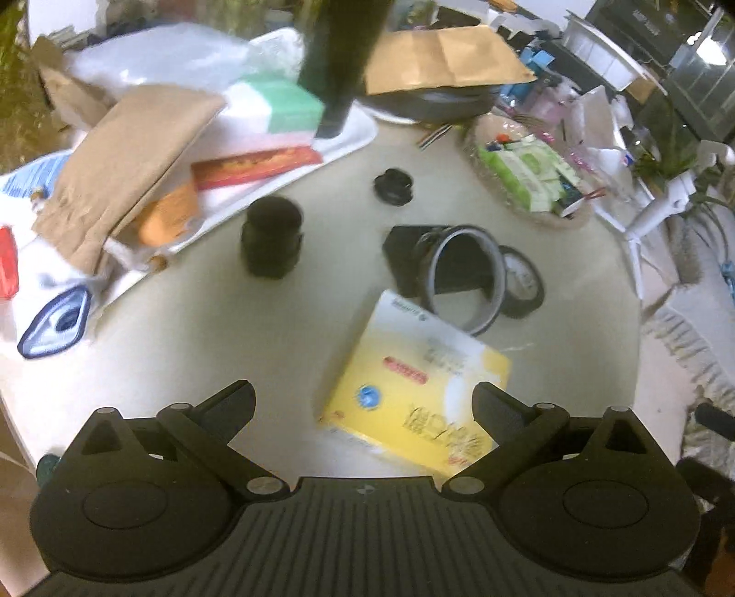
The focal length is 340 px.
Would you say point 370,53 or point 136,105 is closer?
point 136,105

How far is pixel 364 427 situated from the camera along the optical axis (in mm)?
184

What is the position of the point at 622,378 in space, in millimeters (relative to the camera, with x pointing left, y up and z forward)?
(-319, -90, 326)

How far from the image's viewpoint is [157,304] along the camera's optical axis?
0.206 meters

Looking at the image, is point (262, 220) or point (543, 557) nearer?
point (543, 557)

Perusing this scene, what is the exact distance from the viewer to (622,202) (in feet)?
1.751

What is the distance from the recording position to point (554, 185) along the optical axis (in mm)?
386

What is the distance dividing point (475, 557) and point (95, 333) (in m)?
0.246

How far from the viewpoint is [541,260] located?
0.362 m

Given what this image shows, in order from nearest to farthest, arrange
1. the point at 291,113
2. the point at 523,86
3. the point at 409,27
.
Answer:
the point at 291,113
the point at 409,27
the point at 523,86

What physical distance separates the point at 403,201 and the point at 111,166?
25.3cm

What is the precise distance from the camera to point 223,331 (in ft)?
0.704

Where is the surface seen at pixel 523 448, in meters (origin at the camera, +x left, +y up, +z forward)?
(-0.041, -0.036, 0.074)

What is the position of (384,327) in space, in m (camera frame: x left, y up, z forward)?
(-0.013, -0.014, 0.219)

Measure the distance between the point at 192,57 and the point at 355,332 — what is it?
0.940ft

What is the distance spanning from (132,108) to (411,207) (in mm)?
264

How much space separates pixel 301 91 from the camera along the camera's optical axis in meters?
0.272

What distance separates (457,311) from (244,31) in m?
0.367

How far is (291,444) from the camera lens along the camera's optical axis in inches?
7.69

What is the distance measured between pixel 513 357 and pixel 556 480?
0.799ft

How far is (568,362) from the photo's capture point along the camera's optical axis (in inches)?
11.91

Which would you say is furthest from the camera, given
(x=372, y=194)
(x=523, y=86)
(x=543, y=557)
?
(x=523, y=86)

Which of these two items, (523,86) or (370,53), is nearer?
(370,53)
